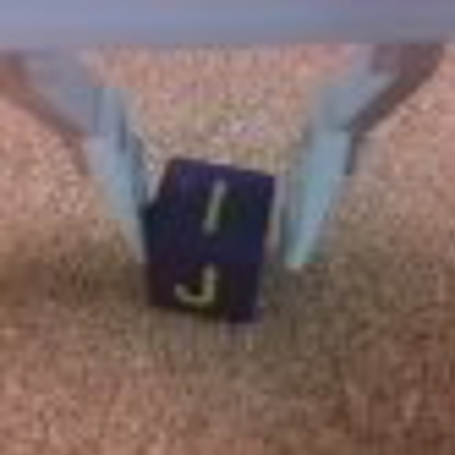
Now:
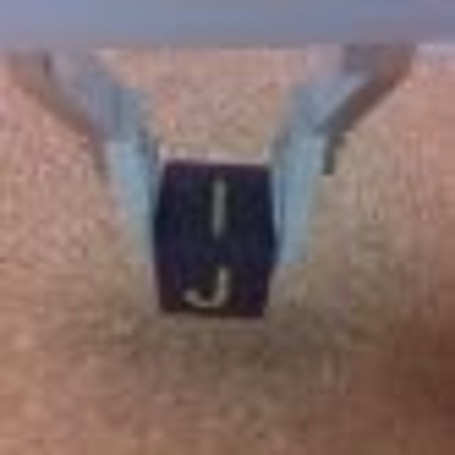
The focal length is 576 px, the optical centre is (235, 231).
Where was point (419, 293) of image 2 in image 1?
out of view
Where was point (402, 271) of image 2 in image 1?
out of view
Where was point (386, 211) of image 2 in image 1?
out of view
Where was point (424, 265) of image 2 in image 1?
out of view
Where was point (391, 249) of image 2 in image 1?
out of view
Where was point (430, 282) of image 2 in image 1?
out of view
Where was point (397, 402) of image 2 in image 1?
out of view
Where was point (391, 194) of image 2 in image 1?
out of view
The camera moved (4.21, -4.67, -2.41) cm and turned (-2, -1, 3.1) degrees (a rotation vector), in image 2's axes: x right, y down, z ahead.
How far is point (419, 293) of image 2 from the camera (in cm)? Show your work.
In image 1: out of view, so can't triangulate
Depth by eye ≈ 24.6 cm
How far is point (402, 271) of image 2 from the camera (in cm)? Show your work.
In image 1: out of view, so can't triangulate
Depth by eye ≈ 25.3 cm
